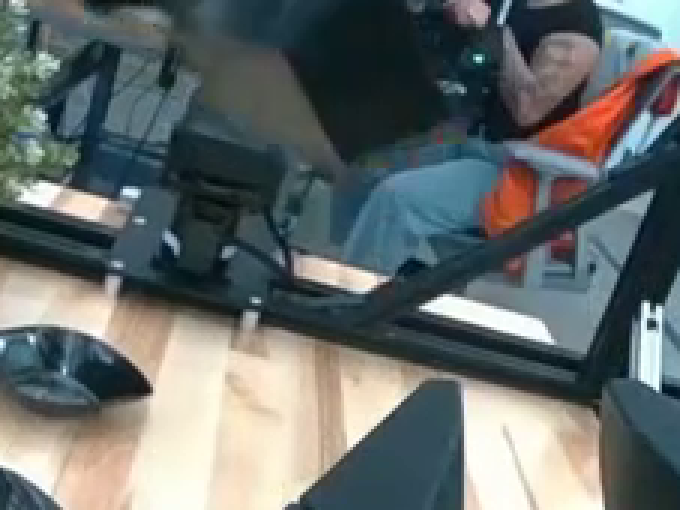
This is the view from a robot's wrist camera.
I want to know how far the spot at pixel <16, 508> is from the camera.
Approximately 18.3 inches.
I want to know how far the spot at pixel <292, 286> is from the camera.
Approximately 31.9 inches.
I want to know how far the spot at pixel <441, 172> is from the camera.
Approximately 90.3 inches.
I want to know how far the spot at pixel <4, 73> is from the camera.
Approximately 23.1 inches.
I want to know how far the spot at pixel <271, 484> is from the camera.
Approximately 23.0 inches.
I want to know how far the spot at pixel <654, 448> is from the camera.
Approximately 3.3 inches.
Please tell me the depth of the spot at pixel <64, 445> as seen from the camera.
Approximately 22.3 inches.
